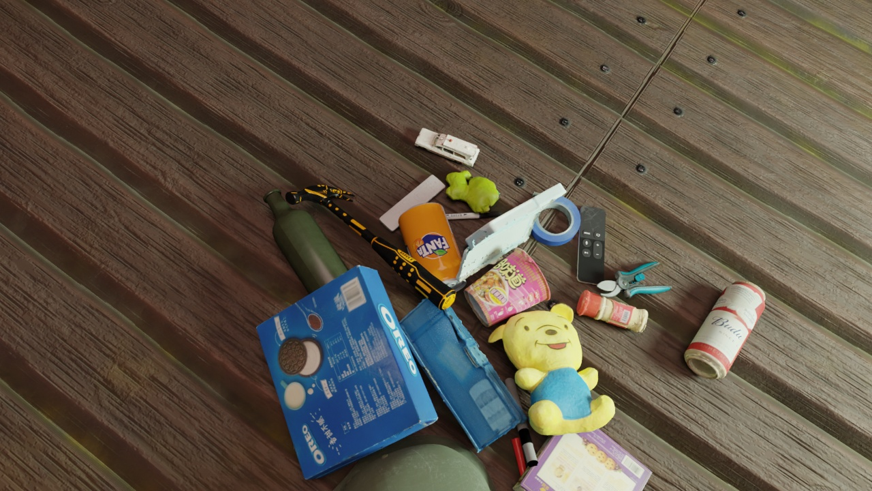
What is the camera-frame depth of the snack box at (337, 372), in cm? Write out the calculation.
Edge pixels: (308, 293), (372, 453)
Actual size parallel to the image plane ≈ 24.1 cm
Size in pixels = √((372 − 308)² + (453 − 293)²) = 172 px
Focal length ≈ 630 px
Distance = focal length × actual size ÷ size in pixels = 630 × 24.1 ÷ 172 = 88.3 cm
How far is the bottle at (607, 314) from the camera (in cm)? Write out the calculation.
Edge pixels: (578, 301), (647, 321)
Actual size parallel to the image plane ≈ 11.7 cm
Size in pixels = √((647 − 578)² + (321 − 301)²) = 72 px
Distance = focal length × actual size ÷ size in pixels = 630 × 11.7 ÷ 72 = 102.4 cm
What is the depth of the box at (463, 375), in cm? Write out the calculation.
Edge pixels: (416, 305), (503, 436)
Actual size parallel to the image plane ≈ 22.6 cm
Size in pixels = √((503 − 416)² + (436 − 305)²) = 157 px
Distance = focal length × actual size ÷ size in pixels = 630 × 22.6 ÷ 157 = 90.7 cm
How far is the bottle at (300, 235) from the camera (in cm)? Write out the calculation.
Edge pixels: (269, 192), (329, 282)
Actual size parallel to the image plane ≈ 17.2 cm
Size in pixels = √((329 − 269)² + (282 − 192)²) = 108 px
Distance = focal length × actual size ÷ size in pixels = 630 × 17.2 ÷ 108 = 100.3 cm
